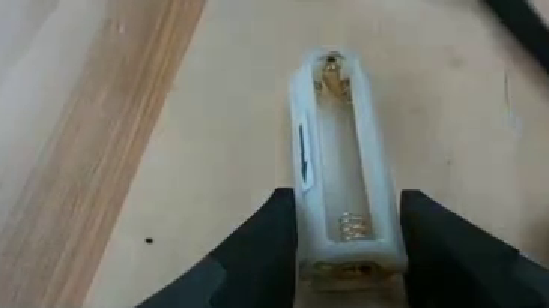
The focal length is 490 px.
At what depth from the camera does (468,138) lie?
0.405 feet

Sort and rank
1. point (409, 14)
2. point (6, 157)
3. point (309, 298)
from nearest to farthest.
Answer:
point (309, 298) → point (6, 157) → point (409, 14)

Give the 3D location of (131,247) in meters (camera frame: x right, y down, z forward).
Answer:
(-0.031, 0.020, 0.110)

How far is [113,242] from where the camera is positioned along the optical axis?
11.1cm

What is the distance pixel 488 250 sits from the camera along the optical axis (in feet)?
0.244

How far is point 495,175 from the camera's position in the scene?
11.8 cm

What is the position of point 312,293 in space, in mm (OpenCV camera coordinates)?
(8, 29, 104)

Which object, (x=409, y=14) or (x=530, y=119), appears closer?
(x=530, y=119)

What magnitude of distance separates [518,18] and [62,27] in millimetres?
139

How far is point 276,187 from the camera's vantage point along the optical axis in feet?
0.386

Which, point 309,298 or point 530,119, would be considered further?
point 530,119

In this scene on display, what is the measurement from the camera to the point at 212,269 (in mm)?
71

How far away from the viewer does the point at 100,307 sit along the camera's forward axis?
4.07 inches

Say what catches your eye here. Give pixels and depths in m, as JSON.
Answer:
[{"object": "white battery holder", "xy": [337, 170], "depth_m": 0.105}]

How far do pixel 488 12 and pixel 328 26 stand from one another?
0.171ft

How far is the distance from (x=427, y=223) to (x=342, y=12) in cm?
8.5

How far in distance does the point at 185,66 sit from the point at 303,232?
66 millimetres

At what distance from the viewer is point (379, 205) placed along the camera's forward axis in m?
0.096
